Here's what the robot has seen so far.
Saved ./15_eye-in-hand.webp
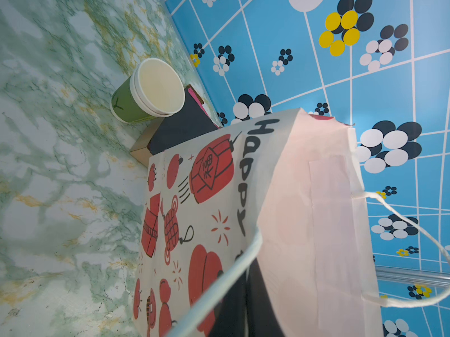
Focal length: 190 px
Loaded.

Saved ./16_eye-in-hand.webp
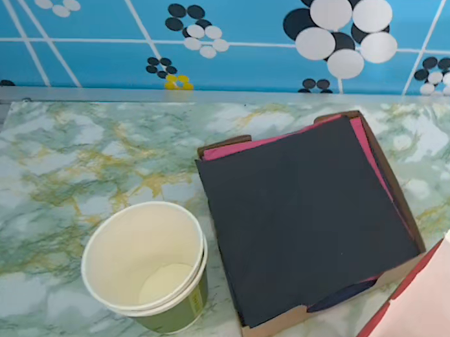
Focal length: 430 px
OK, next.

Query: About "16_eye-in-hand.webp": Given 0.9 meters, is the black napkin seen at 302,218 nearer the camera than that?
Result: yes
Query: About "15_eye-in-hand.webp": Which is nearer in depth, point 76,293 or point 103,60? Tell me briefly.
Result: That's point 76,293.
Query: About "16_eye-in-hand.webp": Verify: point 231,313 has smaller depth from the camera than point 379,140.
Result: yes
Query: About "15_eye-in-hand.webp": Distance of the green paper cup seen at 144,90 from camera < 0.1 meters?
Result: no
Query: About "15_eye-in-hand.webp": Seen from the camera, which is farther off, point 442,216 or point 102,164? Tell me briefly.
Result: That would be point 442,216.
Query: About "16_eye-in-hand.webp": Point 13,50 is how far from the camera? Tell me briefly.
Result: It's roughly 0.688 meters from the lens.
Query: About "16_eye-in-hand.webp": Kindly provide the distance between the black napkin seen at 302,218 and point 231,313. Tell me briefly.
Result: I'd say 0.120 meters.
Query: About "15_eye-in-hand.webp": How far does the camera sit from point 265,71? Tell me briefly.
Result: Close to 0.524 meters.
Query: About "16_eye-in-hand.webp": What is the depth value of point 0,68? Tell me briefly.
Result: Looks like 0.712 meters.
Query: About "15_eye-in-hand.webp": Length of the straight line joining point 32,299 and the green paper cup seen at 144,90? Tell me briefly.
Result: My estimate is 0.313 meters.
